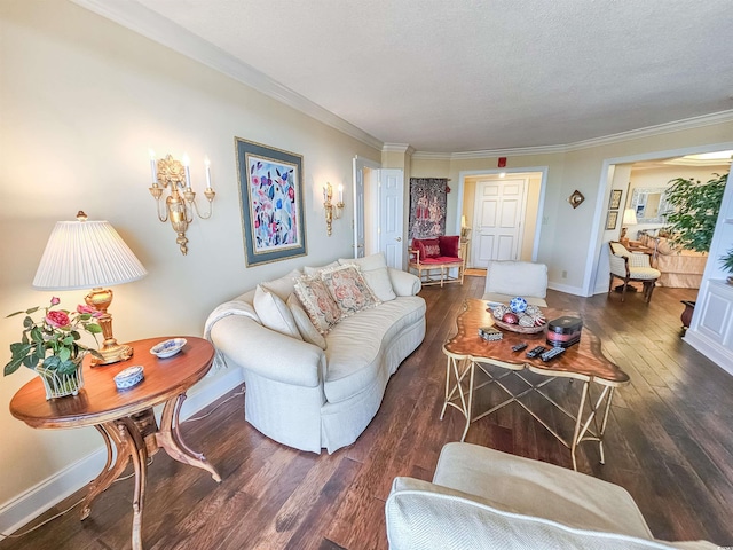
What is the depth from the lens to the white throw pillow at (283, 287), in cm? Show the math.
Edge pixels: (299, 269), (280, 297)
Actual span across the view ≈ 27.3 cm
Span in pixels = √((299 − 280)² + (297 − 269)²) = 34 px
Focal length ≈ 290 px
Depth = focal length × actual span ÷ span in pixels = 290 × 27.3 ÷ 34 = 232.9 cm
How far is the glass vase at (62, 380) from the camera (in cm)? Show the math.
Edge pixels: (35, 368), (82, 360)
Actual span across the view ≈ 18.0 cm
Span in pixels = √((82 − 35)² + (368 − 360)²) = 48 px
Depth = focal length × actual span ÷ span in pixels = 290 × 18.0 ÷ 48 = 108.8 cm
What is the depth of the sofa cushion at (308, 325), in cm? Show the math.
Edge pixels: (288, 298), (325, 351)
Actual span across the view ≈ 43.1 cm
Span in pixels = √((325 − 288)² + (351 − 298)²) = 65 px
Depth = focal length × actual span ÷ span in pixels = 290 × 43.1 ÷ 65 = 192.3 cm
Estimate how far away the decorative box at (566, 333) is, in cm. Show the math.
Edge pixels: (546, 331), (581, 331)
Actual span across the view ≈ 21.0 cm
Span in pixels = 581 − 546 = 35 px
Depth = focal length × actual span ÷ span in pixels = 290 × 21.0 ÷ 35 = 174.0 cm
